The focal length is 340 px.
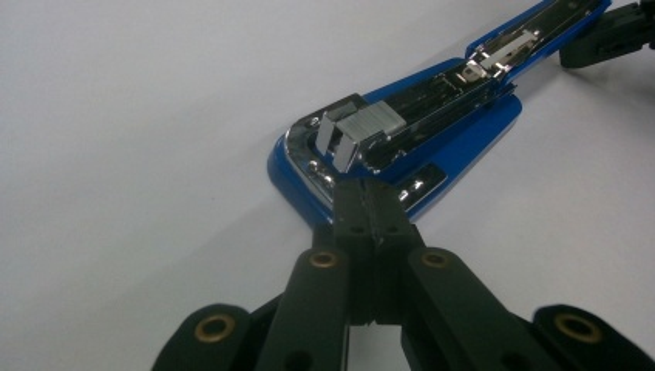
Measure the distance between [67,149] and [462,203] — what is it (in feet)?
0.51

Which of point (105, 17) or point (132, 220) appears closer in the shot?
point (132, 220)

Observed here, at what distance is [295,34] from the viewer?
18.5 centimetres

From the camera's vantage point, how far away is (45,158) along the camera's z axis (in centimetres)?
11.7

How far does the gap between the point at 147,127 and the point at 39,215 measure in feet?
0.15

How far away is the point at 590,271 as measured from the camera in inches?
5.49

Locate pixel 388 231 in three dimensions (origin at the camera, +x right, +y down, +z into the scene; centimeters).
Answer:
(1.4, 1.0, 7.6)

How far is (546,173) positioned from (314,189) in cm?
12.4

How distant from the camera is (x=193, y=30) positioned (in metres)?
0.17

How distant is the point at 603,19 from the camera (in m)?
0.20

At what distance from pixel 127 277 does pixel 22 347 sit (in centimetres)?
2.8

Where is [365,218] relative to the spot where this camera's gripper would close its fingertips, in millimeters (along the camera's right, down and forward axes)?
(0, 1, -32)

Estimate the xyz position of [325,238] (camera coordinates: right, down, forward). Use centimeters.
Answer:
(-0.1, 1.3, 8.5)

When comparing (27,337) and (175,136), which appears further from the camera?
(175,136)

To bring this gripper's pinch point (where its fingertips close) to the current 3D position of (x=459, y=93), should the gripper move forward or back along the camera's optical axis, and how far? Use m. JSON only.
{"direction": "forward", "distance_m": 0.023}

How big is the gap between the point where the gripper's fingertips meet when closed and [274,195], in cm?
3.3

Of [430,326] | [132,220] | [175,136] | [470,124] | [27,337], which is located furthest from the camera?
[470,124]

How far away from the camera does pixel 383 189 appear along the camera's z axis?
9.3 centimetres

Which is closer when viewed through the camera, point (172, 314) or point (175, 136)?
point (172, 314)

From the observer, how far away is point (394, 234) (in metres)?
0.07

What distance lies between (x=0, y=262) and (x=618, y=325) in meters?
0.21

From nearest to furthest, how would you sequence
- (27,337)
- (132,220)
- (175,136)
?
(27,337), (132,220), (175,136)

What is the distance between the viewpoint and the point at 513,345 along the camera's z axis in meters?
0.05

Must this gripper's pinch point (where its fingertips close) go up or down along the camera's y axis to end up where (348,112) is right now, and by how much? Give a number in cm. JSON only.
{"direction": "up", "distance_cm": 3.1}

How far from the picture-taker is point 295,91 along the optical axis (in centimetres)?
16.0

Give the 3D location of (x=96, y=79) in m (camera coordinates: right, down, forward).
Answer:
(-0.097, -0.045, 0.140)

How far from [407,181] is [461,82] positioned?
0.169ft
